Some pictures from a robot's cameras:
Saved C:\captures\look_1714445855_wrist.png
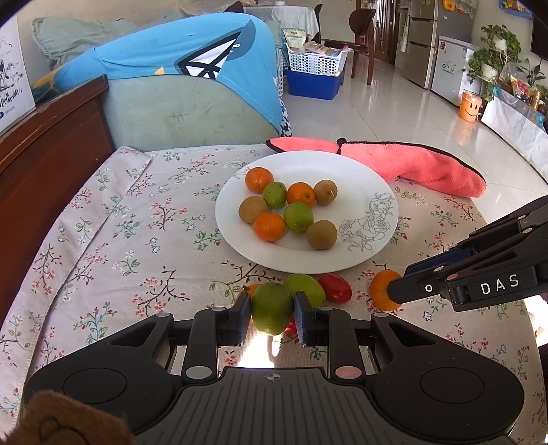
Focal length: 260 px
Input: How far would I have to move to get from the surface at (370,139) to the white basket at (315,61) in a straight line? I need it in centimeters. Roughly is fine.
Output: 74 cm.
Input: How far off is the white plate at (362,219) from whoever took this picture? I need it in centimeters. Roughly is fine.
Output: 27 cm.
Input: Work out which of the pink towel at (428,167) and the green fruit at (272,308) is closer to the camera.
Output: The green fruit.
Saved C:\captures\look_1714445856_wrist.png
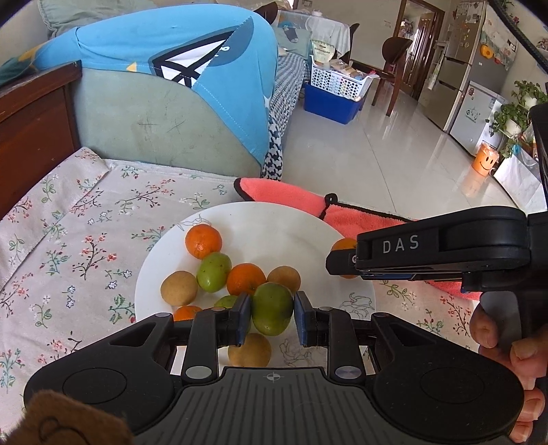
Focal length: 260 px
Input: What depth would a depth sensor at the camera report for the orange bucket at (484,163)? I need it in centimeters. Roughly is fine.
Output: 157 cm.
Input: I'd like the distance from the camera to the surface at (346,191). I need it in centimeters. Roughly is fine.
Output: 99 cm.
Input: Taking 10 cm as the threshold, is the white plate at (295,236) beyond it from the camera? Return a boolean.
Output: True
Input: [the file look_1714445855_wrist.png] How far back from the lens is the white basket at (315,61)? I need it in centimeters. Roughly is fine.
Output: 140 cm.
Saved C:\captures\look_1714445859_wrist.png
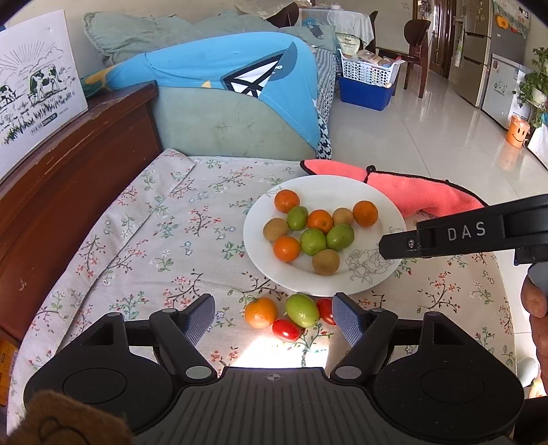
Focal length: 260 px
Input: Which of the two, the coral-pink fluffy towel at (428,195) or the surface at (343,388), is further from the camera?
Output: The coral-pink fluffy towel at (428,195).
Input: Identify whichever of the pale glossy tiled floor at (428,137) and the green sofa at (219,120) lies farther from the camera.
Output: The pale glossy tiled floor.
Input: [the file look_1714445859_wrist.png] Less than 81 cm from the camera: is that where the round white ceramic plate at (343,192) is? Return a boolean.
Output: True
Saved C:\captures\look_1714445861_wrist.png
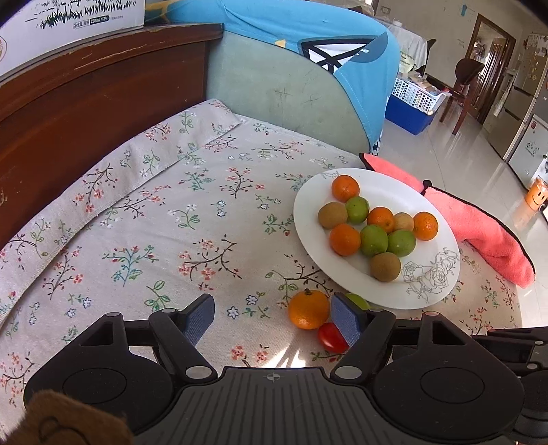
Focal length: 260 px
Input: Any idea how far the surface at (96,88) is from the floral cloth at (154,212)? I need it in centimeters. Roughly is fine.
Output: 16 cm.
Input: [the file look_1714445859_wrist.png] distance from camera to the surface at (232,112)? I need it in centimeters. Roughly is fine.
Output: 42 cm.
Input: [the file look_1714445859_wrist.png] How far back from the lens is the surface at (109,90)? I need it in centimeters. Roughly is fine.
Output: 40 cm.
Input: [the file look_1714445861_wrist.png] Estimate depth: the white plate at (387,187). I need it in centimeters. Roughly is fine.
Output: 32 cm.
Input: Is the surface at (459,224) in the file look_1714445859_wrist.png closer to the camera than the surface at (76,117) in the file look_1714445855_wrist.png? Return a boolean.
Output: True
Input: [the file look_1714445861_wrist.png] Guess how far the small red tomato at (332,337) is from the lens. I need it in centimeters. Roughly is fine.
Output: 17 cm.
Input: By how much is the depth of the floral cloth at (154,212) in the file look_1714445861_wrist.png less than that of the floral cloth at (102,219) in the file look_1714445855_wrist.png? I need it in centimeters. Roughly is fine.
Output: 5 cm.
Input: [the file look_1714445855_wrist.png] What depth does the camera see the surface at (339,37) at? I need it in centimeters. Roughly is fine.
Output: 211 cm.
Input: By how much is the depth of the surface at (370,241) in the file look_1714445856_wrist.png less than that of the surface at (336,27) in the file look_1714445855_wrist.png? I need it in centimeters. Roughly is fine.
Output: 197 cm.
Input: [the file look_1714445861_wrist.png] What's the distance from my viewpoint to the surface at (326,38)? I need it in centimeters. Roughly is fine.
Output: 29 cm.
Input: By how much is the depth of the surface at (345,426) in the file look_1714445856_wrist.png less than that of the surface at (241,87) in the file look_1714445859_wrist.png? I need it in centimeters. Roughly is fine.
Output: 33 cm.
